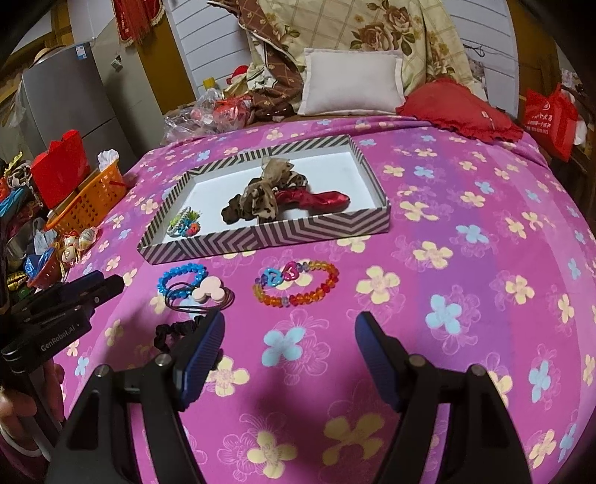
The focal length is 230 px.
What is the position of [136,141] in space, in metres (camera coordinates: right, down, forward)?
(-1.246, -0.934, 1.403)

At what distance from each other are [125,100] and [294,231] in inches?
76.50

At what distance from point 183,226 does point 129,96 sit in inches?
68.32

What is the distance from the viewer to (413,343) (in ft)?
0.503

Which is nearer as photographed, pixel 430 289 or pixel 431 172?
pixel 430 289

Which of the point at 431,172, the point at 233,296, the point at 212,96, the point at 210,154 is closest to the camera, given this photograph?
the point at 233,296

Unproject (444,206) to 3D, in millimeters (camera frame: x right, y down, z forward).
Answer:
(208, -64, 244)

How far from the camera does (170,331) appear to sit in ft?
0.661

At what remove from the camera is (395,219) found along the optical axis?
0.816 ft

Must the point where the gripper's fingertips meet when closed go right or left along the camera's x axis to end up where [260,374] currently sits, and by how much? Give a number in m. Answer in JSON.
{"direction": "left", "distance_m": 0.024}

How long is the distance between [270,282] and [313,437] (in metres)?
0.151

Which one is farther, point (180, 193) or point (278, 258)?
point (180, 193)

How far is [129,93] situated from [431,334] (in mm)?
2052

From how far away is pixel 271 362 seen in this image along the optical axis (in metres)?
0.173

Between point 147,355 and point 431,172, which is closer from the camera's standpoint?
point 147,355

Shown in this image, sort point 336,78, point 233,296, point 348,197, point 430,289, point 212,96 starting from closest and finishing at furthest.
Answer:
1. point 430,289
2. point 233,296
3. point 348,197
4. point 336,78
5. point 212,96

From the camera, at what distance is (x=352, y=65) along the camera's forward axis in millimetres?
633

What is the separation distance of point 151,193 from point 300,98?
0.667 m

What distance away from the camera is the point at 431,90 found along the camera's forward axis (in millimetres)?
475

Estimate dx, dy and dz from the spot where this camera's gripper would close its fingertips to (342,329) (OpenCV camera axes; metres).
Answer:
(0.045, 0.026, 0.049)

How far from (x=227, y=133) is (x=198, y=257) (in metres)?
0.616

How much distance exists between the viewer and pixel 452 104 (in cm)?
40.6

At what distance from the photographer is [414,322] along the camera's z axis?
6.50 inches

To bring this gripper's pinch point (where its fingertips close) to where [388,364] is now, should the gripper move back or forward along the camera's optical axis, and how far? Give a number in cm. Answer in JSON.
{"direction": "back", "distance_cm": 5.7}

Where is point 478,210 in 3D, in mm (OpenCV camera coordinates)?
(261, -60, 225)

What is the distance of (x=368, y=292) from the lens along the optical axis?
19.6 cm

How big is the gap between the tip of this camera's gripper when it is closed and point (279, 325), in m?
0.071
